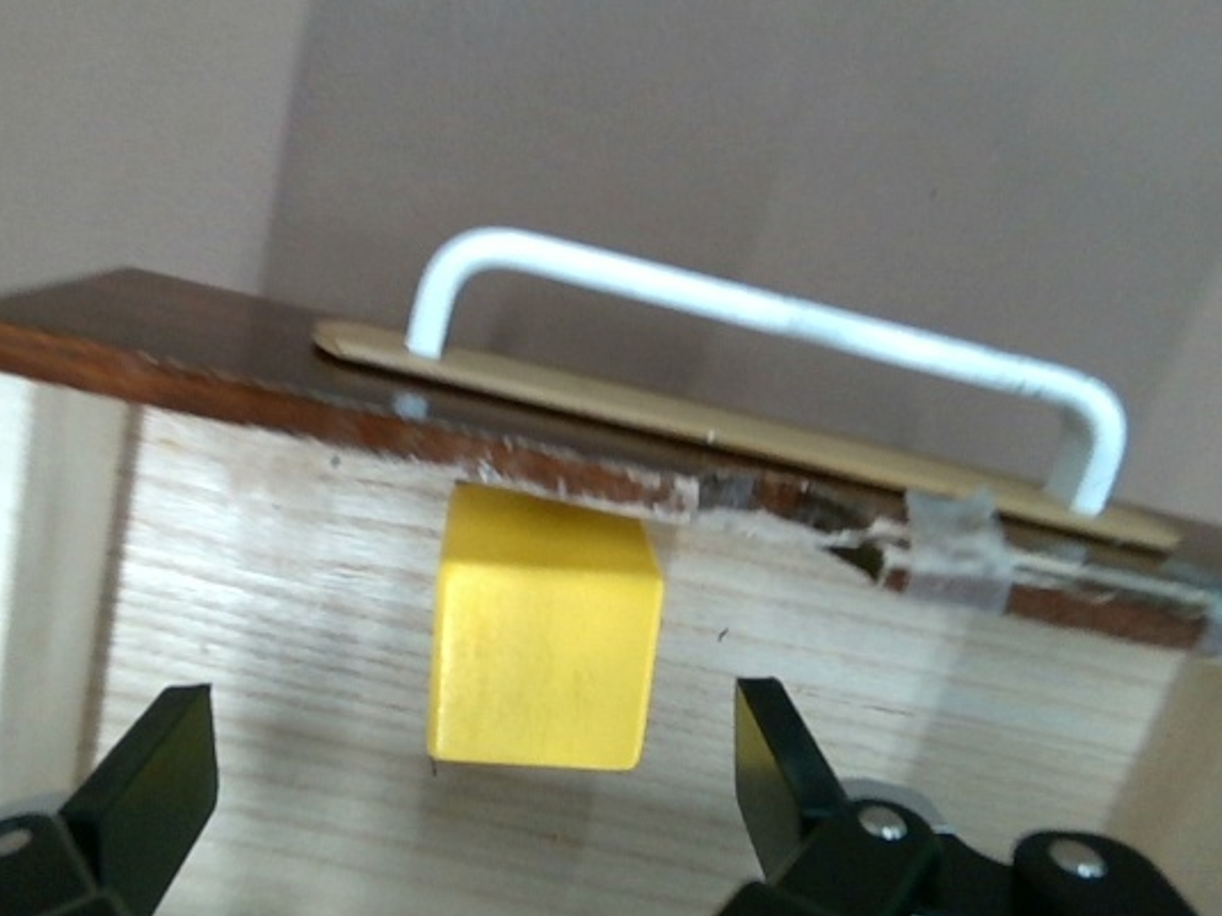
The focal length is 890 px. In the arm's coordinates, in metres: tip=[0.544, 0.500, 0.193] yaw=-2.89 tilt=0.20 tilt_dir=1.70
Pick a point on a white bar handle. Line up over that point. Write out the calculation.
White bar handle: pixel (1088, 462)
Where the gripper would land: (483, 624)
Offset right in the image ≈ 0.135 m
Offset up in the image ≈ 0.026 m
Image right, in the arm's axes = (cos(yaw), sin(yaw)) = (cos(-2.89), sin(-2.89)) = (-0.969, -0.249)
Image up, in the arm's axes = (-sin(yaw), cos(yaw)) = (0.249, -0.969)
Move = offset right × image right + offset up × image up = 0.135 × (-0.969, -0.249) + 0.026 × (0.249, -0.969) = (-0.124, -0.059) m
New position = tip + move = (0.544, 0.500) + (-0.124, -0.059) = (0.420, 0.441) m
Distance to move = √((-0.124)² + (-0.059)²) = 0.137 m
Lined up before the move (within 0.02 m)? 0.137 ≥ 0.02, so no
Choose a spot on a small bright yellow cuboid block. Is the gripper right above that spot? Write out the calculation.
Small bright yellow cuboid block: pixel (551, 588)
Where the gripper would land: (483, 624)
Offset right in the image ≈ 0.013 m
Offset up in the image ≈ 0.008 m
Image right, in the arm's axes = (cos(yaw), sin(yaw)) = (cos(-2.89), sin(-2.89)) = (-0.969, -0.249)
Image up, in the arm's axes = (-sin(yaw), cos(yaw)) = (0.249, -0.969)
Move = offset right × image right + offset up × image up = 0.013 × (-0.969, -0.249) + 0.008 × (0.249, -0.969) = (-0.011, -0.011) m
New position = tip + move = (0.544, 0.500) + (-0.011, -0.011) = (0.533, 0.489) m
Distance to move = √((-0.011)² + (-0.011)²) = 0.016 m
Lined up (within 0.02 m)? 0.016 < 0.02, so yes
